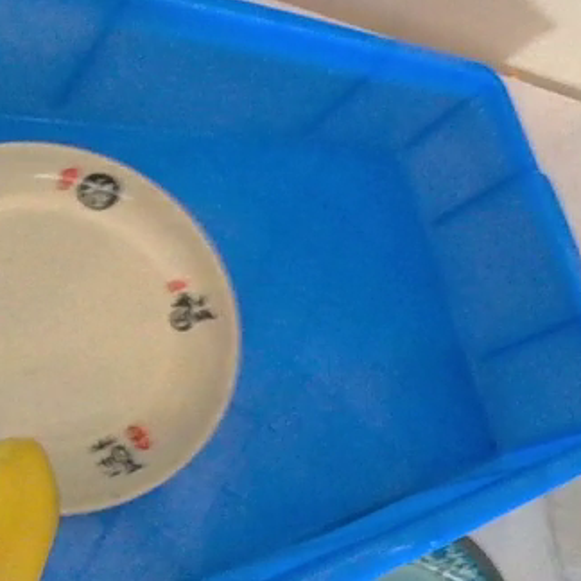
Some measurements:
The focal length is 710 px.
Q: With columns numbered from the left edge, is the column shift that would bring the plate at (31, 293) to the centre positive or negative?
A: positive
Q: If this photo were mirrored side-to-side, on which side of centre would the bright blue rectangular plastic bin at (431, 381) be: right or left?
A: left
Q: If this image were projected onto a see-through screen, is the bright blue rectangular plastic bin at (431, 381) on the left or right for viewers behind the screen?
A: left
Q: Moving sideways, through which edge could the plate at (31, 293) leave the frame only after the longer trip: right or left?
A: right
